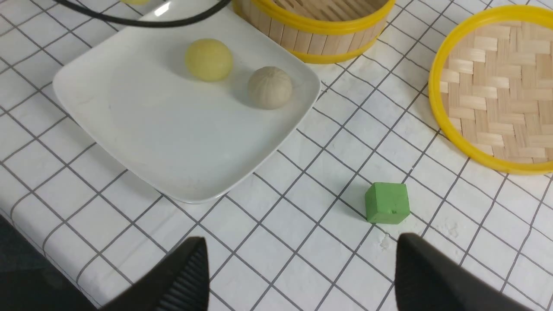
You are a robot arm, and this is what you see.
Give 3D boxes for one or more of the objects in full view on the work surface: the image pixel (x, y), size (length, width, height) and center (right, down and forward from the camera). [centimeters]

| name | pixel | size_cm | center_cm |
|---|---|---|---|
| green cube | [385, 203] | [3.7, 3.5, 3.7] | [11.2, 5.3, 40.8] |

